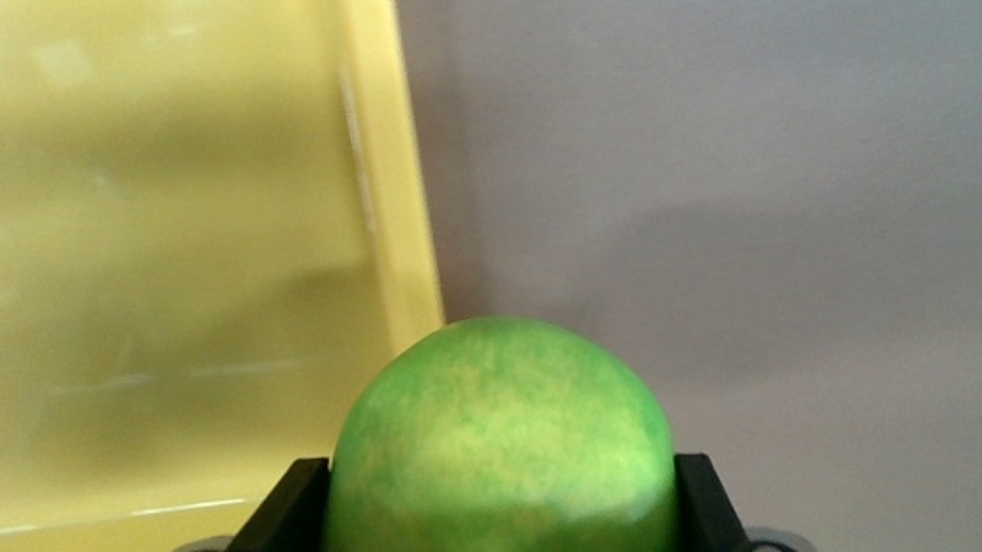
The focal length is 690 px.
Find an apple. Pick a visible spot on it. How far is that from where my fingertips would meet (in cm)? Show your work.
Where the fingertips would meet: at (502, 476), depth ≈ 16.4 cm
Apple: at (499, 506), depth ≈ 12.3 cm
Ahead = object depth - fingertip depth = 12.3 - 16.4 = -4.1 cm
Right of the fingertips ≈ 0.2 cm
Down from the fingertips ≈ -0.9 cm
Straight-line distance = sqrt(ahead^2 + right^2 + down^2) = sqrt((-4.1)^2 + 0.2^2 + (-0.9)^2) = 4.2 cm
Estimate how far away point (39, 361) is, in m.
0.27
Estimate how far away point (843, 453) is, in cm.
31.5
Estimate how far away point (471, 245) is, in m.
0.27
